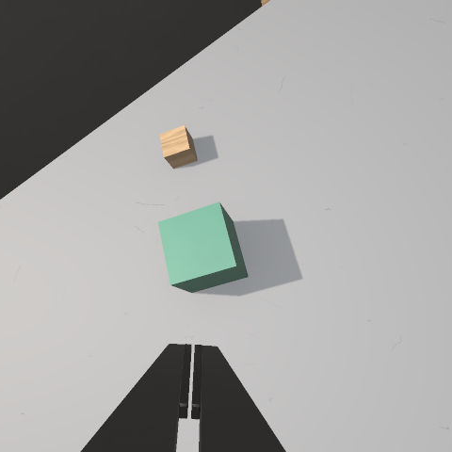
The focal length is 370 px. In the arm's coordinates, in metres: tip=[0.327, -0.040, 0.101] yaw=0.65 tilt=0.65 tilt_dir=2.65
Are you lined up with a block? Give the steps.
Block: pixel (201, 249)
Spot straight below the gripper: (260, 343)
Error right in the image: about -0.037 m
Error up in the image: about 0.064 m
Image right, in the arm's axes = (cos(yaw), sin(yaw)) = (cos(0.65), sin(0.65)) = (0.796, 0.605)
Image up, in the arm's axes = (-sin(yaw), cos(yaw)) = (-0.605, 0.796)
Move = error right * image right + error up * image up = -0.037 * (0.796, 0.605) + 0.064 * (-0.605, 0.796) = (-0.068, 0.029) m
New position = tip + move = (0.327, -0.040) + (-0.068, 0.029) = (0.259, -0.011) m
Length of the move = sqrt((-0.068)^2 + 0.029^2) = 0.074 m
Lined up (within 0.02 m)? 0.074 >= 0.02, so no
